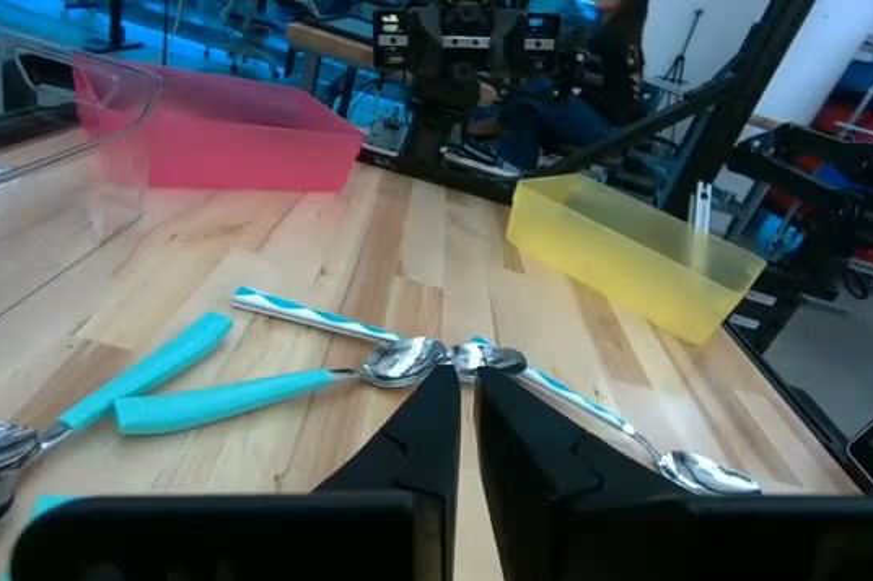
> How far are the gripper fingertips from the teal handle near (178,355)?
21.9 cm.
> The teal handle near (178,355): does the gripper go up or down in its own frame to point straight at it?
Down.
